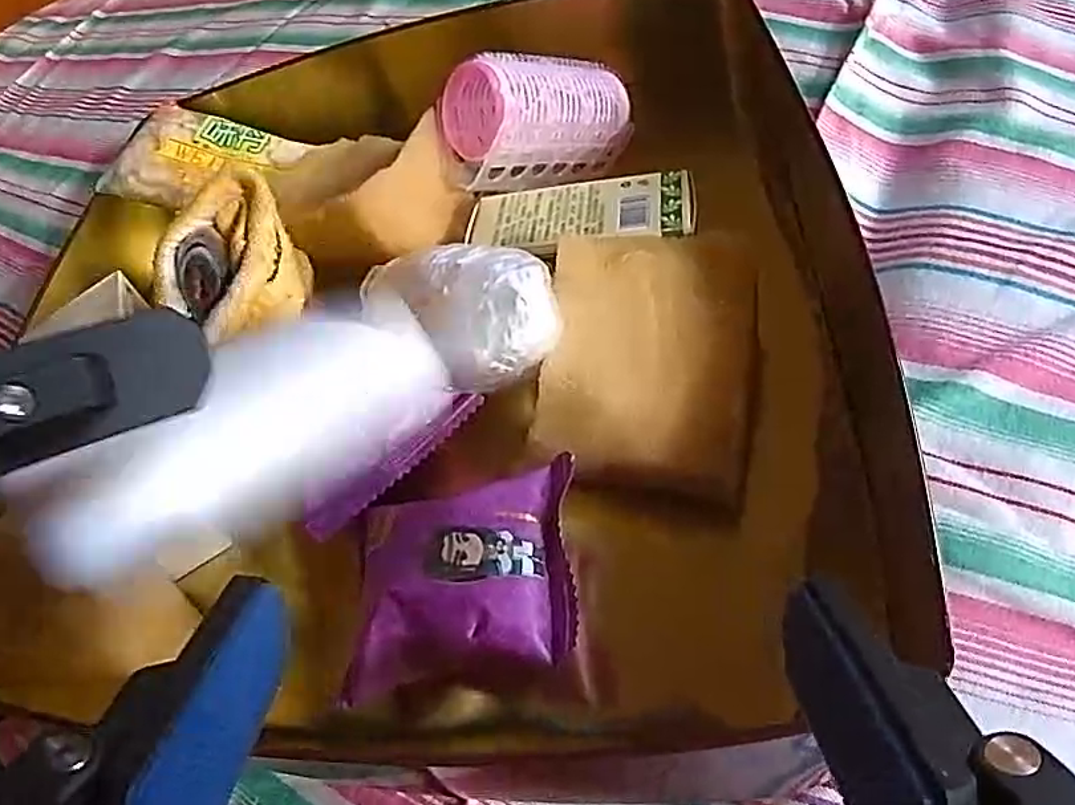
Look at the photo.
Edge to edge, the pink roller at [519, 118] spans 4.3 centimetres.
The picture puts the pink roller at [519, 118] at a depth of 24.6 centimetres.
